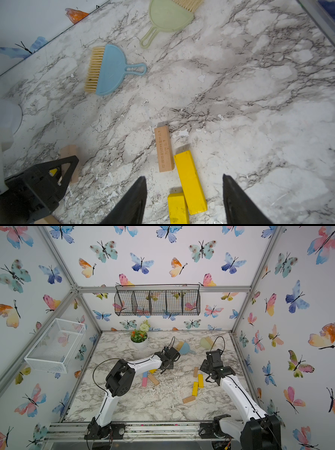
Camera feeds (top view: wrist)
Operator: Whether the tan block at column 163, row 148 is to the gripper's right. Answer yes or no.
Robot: No
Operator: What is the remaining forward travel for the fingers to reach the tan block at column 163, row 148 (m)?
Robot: 0.118
